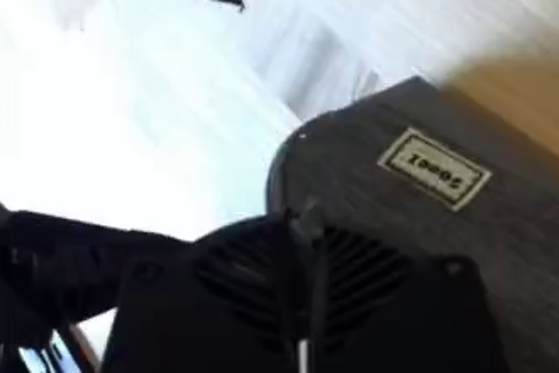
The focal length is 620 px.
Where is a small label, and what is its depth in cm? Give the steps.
Pixel: (432, 167)
Endpoints: (393, 142), (476, 194)
Span in pixels = √((476 − 393)² + (194 − 142)²) = 98 px
True span ≈ 3.6 cm
Distance from the camera = focal length × true span ÷ span in pixels = 620 × 3.6 ÷ 98 = 22.8 cm
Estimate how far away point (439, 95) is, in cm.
25.9
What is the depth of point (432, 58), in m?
0.269
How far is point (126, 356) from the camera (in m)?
0.123
